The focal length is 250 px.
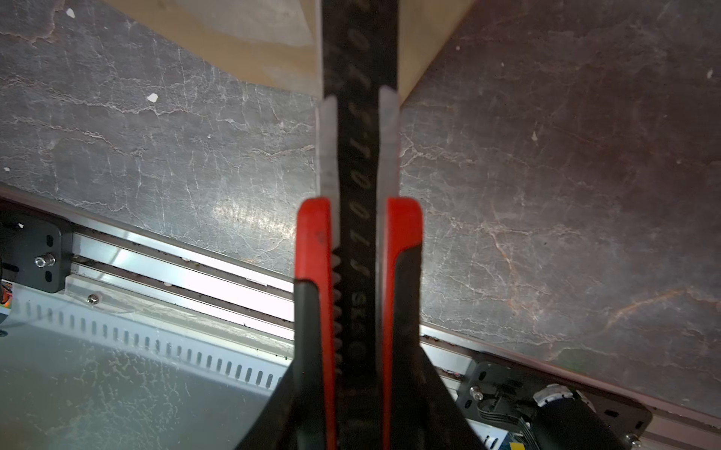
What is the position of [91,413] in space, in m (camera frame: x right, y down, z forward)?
(-0.296, 0.205, 0.284)

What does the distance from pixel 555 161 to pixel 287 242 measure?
248 millimetres

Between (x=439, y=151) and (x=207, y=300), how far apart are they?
26.2cm

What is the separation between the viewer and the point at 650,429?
0.279 metres

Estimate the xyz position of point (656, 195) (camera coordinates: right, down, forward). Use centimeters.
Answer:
(26.7, -1.9, 22.5)

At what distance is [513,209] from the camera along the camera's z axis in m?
0.229

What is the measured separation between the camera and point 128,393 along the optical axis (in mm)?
278

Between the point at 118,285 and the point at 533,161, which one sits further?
the point at 118,285

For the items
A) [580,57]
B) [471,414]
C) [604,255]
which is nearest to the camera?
[580,57]

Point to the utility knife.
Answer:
[356,233]

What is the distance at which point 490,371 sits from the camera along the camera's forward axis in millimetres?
269

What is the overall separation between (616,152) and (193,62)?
14.22 inches

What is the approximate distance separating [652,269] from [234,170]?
398 mm

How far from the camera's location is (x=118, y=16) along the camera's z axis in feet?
0.656

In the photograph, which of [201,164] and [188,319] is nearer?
[201,164]

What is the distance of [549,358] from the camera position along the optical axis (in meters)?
0.266

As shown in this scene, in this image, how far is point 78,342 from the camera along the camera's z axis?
0.266m

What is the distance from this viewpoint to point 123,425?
0.287 m
